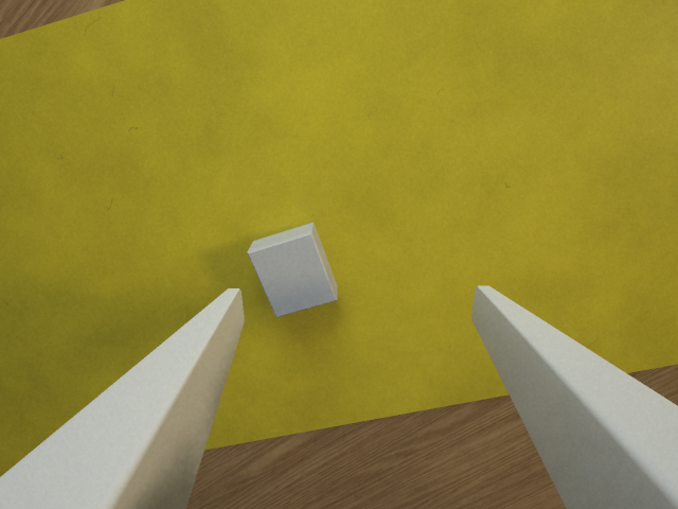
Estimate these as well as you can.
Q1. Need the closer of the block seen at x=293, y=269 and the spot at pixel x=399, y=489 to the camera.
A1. Pretty sure it's the block seen at x=293, y=269.

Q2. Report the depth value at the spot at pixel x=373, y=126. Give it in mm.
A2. It's about 198 mm away.

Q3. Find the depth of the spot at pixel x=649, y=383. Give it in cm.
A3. Around 25.7 cm.

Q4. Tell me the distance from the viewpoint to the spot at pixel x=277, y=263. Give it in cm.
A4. About 20.7 cm.

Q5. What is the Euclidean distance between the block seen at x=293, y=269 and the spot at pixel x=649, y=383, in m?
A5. Just about 0.239 m.

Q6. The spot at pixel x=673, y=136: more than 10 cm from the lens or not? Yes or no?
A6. Yes

